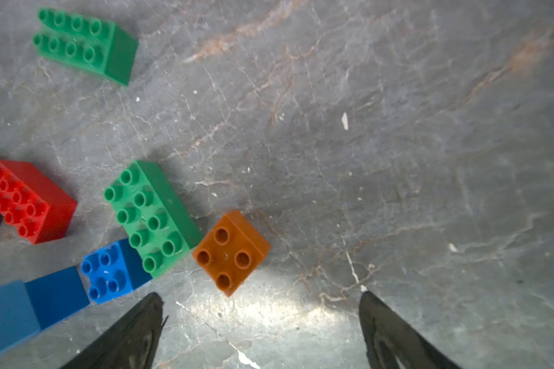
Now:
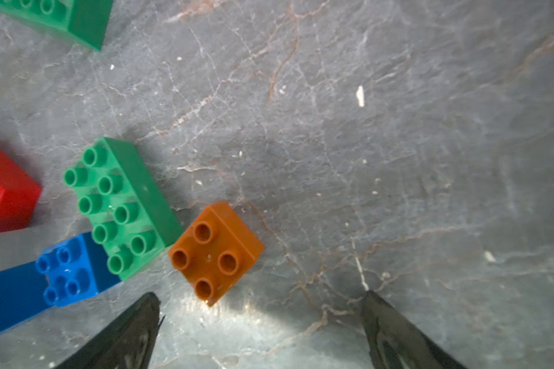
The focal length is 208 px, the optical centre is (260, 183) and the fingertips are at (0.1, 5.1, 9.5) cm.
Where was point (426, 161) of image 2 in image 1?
[399, 172]
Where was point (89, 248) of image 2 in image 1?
[124, 253]
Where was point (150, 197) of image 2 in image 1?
[174, 208]
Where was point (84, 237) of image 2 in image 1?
[119, 243]
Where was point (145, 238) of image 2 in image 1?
[174, 242]
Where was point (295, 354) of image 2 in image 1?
[299, 336]
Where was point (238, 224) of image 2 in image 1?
[249, 228]
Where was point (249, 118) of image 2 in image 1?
[255, 140]
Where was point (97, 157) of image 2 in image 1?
[132, 177]
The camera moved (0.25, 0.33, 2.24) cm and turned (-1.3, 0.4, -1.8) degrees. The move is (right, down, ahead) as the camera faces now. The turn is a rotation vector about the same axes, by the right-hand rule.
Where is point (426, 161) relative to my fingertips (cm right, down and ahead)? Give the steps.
Match in image 1: (399, 172)
Lens distortion: small
Without the rotation = (399, 172) rotated by (1.3, -0.4, 1.8) degrees = (397, 172)
Parallax in x = 397 − 426 = -29 px
Pixels from centre = 397 − 260 = 137 px
Depth = (focal length × move right − pixels from centre × move ahead) ÷ parallax = (208 × 0.25 − 137 × 2.24) ÷ (-29) = (52 − 306.88) ÷ (-29) = -254.88 ÷ (-29) = 8.8 cm
Right of the camera = (x − centre x) × depth ÷ focal length = (426 − 260) × 8.8 ÷ 208 = 7.0 cm
Down from the camera = (y − centre y) × depth ÷ focal length = (161 − 183) × 8.8 ÷ 208 = -0.9 cm
Offset = (right, down, depth) − fingertips = (7.0, -0.9, 8.8) − (0.1, 5.1, 9.5) = (6.9, -6.0, -0.7) cm
If I closed now, would that point be between the fingertips? no
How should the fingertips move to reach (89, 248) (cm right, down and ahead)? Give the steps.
Match in image 1: (124, 253)
Lens distortion: small
Without the rotation = (124, 253) rotated by (1.3, -0.4, 1.8) degrees = (121, 244)
Parallax in x = 121 − 89 = 32 px
Pixels from centre = 121 − 260 = -139 px
Depth = (focal length × move right − pixels from centre × move ahead) ÷ parallax = (208 × 0.25 − (-139) × 2.24) ÷ 32 = (52 − (-311.36)) ÷ 32 = 363.36 ÷ 32 = 11.4 cm
Right of the camera ≈ -9.4 cm
Down from the camera ≈ 3.3 cm
Offset = (right, down, depth) − fingertips = (-9.4, 3.3, 11.4) − (0.1, 5.1, 9.5) = (-9.5, -1.8, 1.9) cm
If I closed now, would that point be between the fingertips? no
